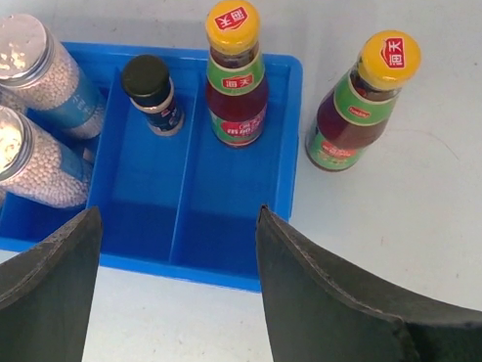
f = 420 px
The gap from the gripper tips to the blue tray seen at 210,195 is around 10.8 in.
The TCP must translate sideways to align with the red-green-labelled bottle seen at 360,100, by 4.6 in to the right.
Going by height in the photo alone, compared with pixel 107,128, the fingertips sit lower.
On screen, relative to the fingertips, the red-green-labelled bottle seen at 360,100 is higher.
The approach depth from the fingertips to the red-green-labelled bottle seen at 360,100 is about 5.0 in.
